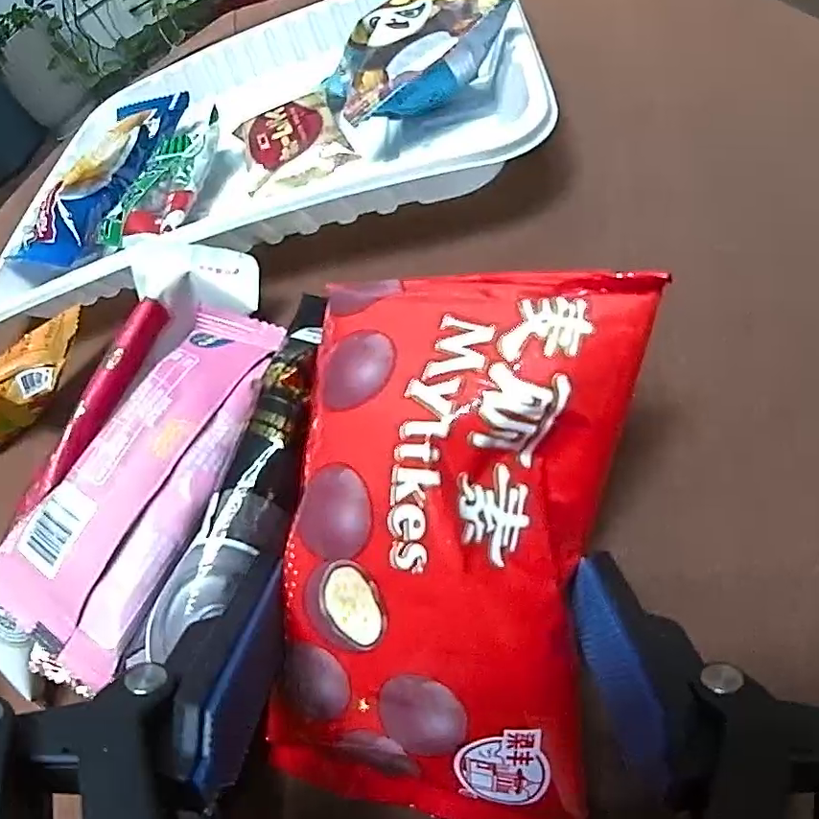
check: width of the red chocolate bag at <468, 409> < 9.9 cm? yes
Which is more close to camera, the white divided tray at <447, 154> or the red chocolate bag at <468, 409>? the red chocolate bag
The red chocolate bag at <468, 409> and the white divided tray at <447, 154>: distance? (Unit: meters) approx. 0.091 m
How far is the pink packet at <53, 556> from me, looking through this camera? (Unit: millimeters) approx. 116 mm
